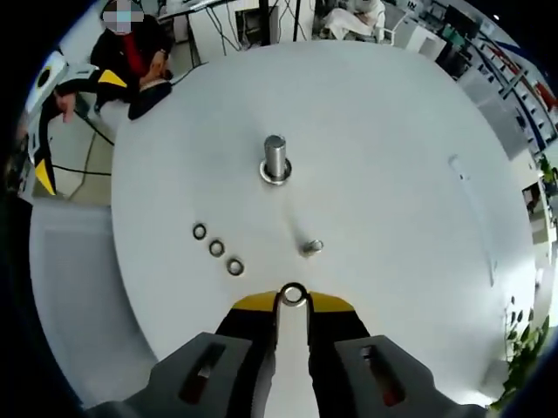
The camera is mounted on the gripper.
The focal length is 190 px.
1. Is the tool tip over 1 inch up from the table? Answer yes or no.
yes
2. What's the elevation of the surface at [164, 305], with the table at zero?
It's 0.0 inches up.
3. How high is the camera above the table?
It's 7.9 inches up.
